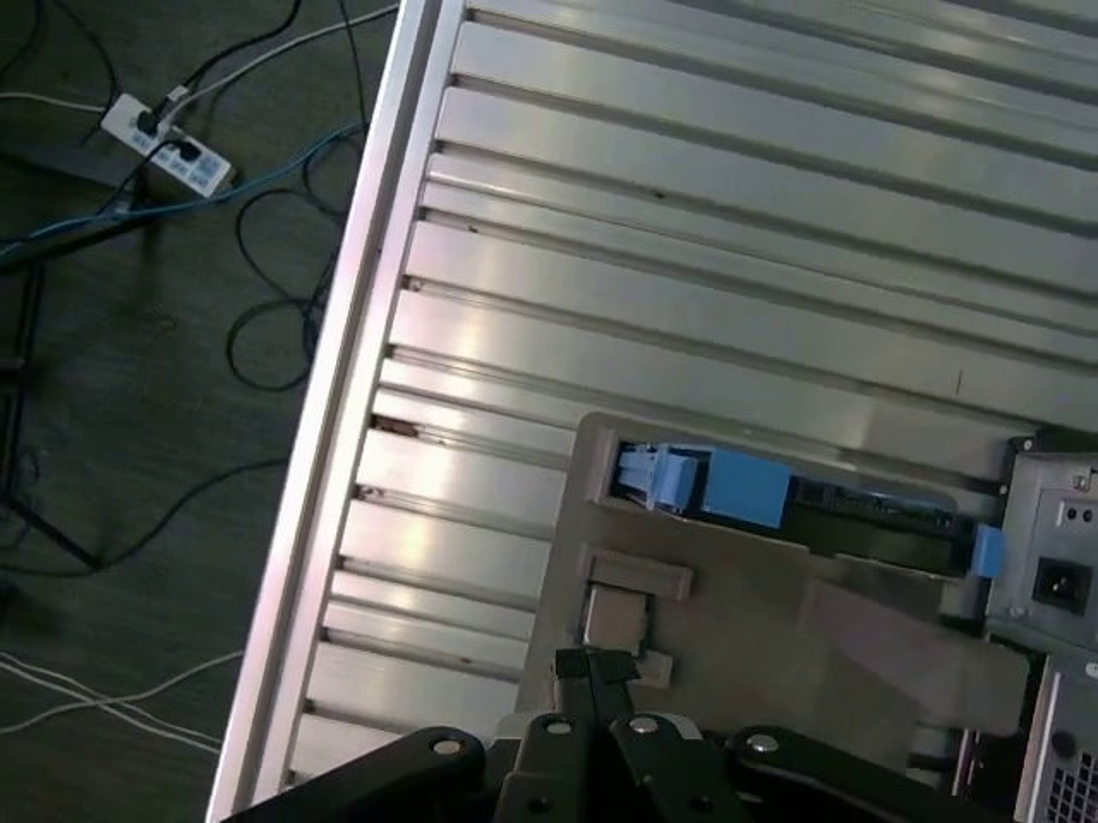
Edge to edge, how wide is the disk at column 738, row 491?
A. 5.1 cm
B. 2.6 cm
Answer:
B.
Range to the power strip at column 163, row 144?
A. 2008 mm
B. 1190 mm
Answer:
B.
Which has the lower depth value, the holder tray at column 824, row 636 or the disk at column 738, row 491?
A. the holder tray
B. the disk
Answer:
B.
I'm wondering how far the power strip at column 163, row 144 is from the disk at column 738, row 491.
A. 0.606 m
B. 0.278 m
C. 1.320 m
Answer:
C.
